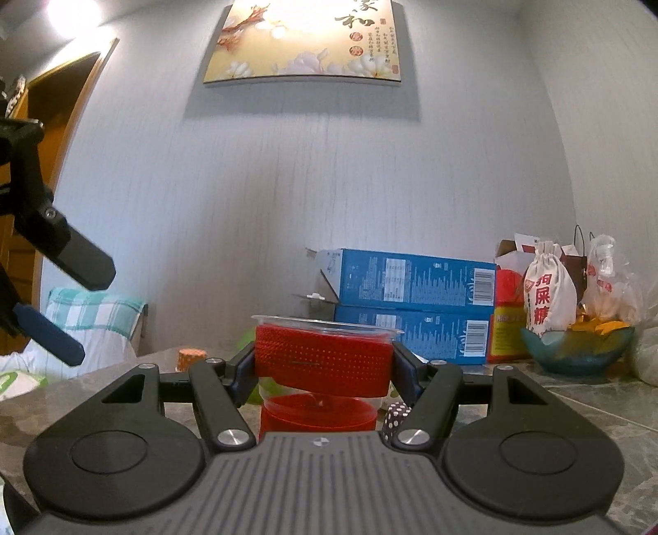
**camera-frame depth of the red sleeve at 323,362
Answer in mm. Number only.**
119

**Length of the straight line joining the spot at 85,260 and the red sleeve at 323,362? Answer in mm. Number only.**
104

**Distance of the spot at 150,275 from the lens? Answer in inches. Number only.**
33.0

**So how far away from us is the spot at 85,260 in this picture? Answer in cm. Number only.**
9.2

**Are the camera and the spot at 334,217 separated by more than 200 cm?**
nope

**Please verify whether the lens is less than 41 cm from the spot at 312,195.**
nope

